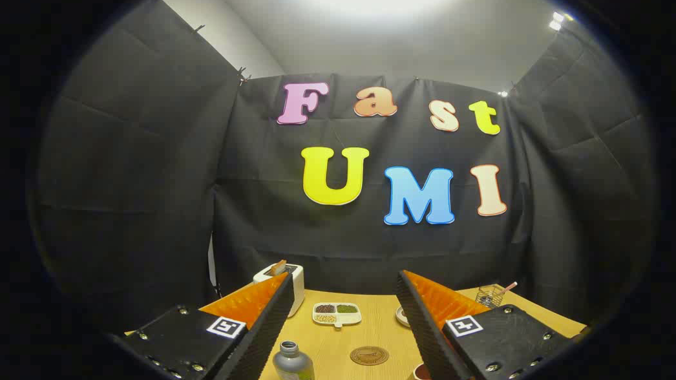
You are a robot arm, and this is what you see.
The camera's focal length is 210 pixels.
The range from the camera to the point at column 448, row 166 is 34.7 inches.
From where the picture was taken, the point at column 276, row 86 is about 40.8 inches away.
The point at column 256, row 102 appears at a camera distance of 40.2 inches.
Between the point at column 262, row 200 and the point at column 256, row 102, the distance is 24.7 inches.
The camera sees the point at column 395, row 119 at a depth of 37.7 inches.
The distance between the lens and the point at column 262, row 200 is 35.8 inches.
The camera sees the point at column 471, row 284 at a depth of 29.6 inches.
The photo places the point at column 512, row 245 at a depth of 29.6 inches.
